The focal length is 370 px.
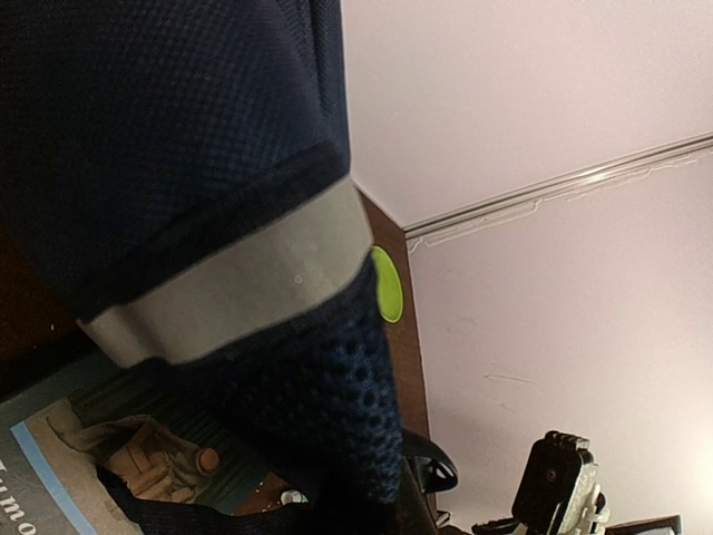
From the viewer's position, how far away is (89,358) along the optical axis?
202mm

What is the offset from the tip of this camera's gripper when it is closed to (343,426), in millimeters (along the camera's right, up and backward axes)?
(-5, 26, 28)

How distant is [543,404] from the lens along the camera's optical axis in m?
0.732

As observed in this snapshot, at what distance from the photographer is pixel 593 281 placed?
2.465 ft

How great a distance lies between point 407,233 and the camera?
3.332ft

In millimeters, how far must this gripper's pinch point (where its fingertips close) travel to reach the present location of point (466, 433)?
804

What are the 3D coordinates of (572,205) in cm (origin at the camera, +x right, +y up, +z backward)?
(51.4, 18.2, -82.6)

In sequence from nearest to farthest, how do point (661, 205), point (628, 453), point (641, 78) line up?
point (641, 78) < point (628, 453) < point (661, 205)

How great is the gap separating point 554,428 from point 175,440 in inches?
29.45

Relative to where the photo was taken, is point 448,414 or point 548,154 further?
point 448,414

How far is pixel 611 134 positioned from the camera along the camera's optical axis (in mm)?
686

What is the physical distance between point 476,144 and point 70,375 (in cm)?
76.0

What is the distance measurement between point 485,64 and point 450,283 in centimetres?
55.1

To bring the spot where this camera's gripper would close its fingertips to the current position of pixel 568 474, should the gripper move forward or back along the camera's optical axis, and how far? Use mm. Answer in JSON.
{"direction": "forward", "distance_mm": 60}

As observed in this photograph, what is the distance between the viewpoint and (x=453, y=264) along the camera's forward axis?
0.952m

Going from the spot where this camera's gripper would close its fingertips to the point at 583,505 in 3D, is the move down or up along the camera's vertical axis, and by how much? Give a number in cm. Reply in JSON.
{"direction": "down", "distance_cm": 6.2}

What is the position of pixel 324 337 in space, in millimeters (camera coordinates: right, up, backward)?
(-7, -10, -62)

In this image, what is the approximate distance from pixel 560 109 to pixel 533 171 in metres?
0.202

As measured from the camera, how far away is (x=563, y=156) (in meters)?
0.763

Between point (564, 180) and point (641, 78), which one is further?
point (564, 180)

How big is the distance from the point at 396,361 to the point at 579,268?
48.2cm

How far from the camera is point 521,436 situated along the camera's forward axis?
73.3cm

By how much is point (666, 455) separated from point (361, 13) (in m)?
0.984

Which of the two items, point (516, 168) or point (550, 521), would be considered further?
point (516, 168)

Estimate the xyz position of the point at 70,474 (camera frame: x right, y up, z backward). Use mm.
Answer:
(-188, -124, -164)

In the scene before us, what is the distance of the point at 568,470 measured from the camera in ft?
0.506

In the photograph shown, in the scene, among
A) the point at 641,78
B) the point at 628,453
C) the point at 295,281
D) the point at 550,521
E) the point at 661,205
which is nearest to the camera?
the point at 295,281
